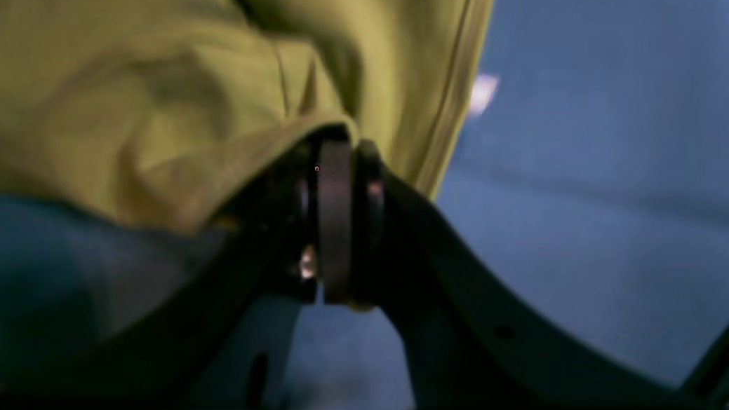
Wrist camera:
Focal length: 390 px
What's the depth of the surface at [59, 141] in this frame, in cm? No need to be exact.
approx. 14 centimetres
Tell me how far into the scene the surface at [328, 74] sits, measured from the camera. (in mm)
approx. 143 millimetres
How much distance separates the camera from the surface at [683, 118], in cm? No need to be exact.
approx. 17 centimetres
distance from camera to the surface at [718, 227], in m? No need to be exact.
approx. 0.17 metres
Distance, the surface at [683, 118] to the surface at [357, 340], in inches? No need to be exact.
approx. 7 inches
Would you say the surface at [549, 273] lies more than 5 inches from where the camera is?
yes
